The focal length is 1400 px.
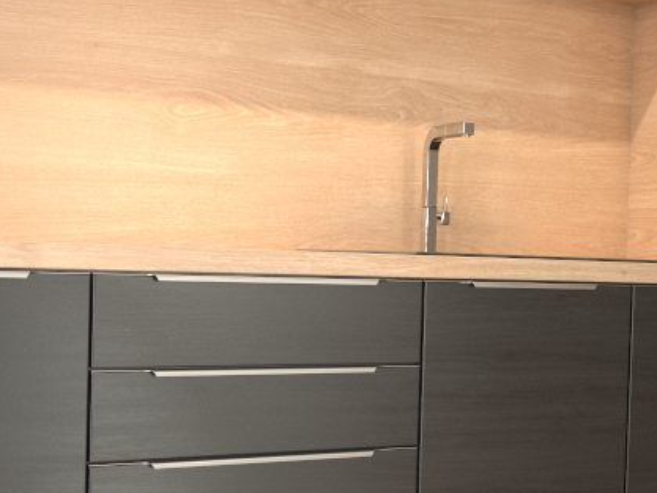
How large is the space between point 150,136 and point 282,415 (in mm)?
784

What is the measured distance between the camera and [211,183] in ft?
9.92

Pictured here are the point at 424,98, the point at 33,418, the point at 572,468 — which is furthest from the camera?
the point at 424,98

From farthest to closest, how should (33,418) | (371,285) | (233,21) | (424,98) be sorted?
(424,98) → (233,21) → (371,285) → (33,418)

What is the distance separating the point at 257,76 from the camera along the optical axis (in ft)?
10.1

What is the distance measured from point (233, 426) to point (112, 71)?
88cm

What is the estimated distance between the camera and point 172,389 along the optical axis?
235cm

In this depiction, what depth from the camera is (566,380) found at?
273cm

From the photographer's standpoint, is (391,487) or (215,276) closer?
(215,276)

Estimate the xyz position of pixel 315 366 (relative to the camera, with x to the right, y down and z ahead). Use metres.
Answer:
(-0.02, 0.21, 2.50)

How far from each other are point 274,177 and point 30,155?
53 cm

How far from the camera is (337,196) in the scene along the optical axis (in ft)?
10.4

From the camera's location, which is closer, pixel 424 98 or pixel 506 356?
pixel 506 356

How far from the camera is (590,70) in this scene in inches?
138

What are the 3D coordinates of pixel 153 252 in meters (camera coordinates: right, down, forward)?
(-0.28, 0.01, 2.33)

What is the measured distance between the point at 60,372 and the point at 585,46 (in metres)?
1.76

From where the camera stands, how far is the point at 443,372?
2.60 metres

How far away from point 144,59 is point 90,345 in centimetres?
85

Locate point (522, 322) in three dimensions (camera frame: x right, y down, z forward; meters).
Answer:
(0.37, 0.15, 2.68)

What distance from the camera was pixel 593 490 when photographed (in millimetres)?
2763

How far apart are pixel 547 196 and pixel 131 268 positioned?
142 cm

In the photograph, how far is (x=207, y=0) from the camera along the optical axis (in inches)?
119

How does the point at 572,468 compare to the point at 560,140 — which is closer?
the point at 572,468
